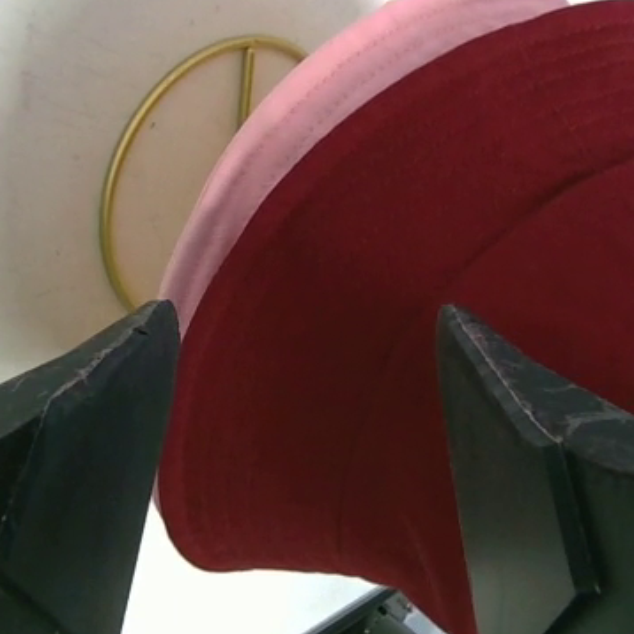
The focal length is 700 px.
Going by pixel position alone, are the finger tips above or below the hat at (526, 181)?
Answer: Below
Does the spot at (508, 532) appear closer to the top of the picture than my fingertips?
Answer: No
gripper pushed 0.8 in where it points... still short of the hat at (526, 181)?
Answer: Yes
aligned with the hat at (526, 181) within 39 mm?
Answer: No
